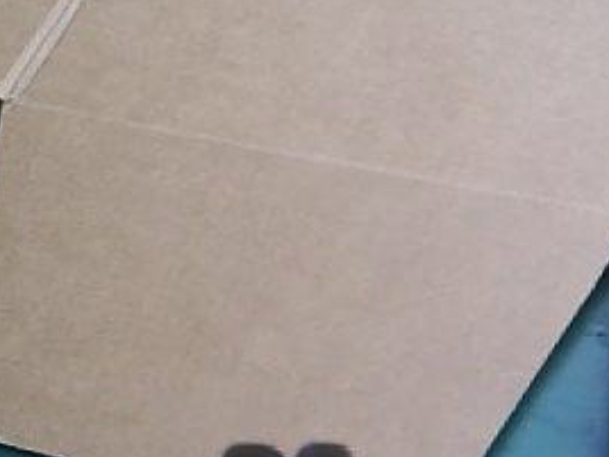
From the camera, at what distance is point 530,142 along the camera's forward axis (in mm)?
315

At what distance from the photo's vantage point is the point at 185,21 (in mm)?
344

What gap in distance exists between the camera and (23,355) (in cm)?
27.1

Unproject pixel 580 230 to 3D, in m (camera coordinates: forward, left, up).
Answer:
(0.296, -0.072, -0.001)

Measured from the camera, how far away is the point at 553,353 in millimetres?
270

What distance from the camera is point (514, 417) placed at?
0.260m

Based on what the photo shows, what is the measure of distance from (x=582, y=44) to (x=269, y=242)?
0.389ft

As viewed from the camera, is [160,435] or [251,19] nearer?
[160,435]

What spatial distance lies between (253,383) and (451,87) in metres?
0.114

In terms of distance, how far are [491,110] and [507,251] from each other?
50 millimetres

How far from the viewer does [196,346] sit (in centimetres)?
27.3

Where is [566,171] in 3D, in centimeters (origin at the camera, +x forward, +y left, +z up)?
(30.8, -7.1, 1.5)

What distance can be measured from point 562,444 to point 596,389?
0.018m

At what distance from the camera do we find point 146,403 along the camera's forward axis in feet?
0.864

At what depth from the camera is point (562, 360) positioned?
0.269 m

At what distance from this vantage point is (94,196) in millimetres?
302

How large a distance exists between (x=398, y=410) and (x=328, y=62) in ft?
0.389

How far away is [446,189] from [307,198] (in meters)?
0.038

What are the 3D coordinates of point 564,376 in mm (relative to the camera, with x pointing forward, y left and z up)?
(266, -61, -35)
